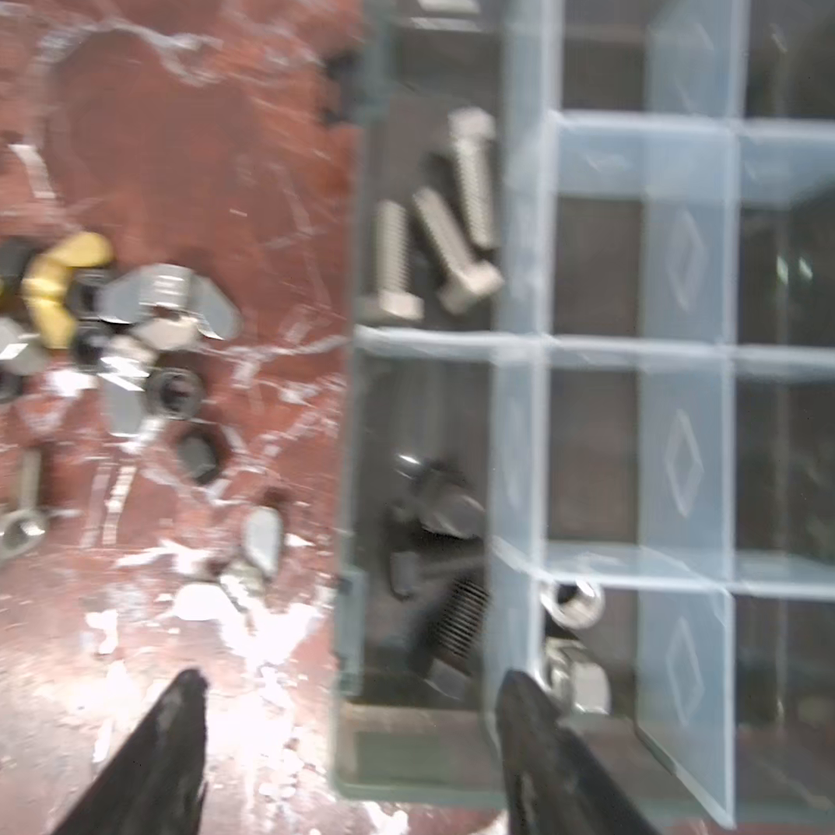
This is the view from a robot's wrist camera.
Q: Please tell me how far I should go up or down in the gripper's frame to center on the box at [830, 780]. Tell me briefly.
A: A correction of 120 millimetres down.
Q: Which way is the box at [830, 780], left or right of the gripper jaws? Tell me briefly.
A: Right, that's it.
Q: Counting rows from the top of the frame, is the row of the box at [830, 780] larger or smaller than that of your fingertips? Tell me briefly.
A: The row number is larger for the box at [830, 780].
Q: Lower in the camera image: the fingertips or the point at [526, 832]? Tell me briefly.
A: The point at [526, 832] is lower in the camera image.
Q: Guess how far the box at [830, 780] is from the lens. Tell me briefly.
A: Looks like 195 millimetres.
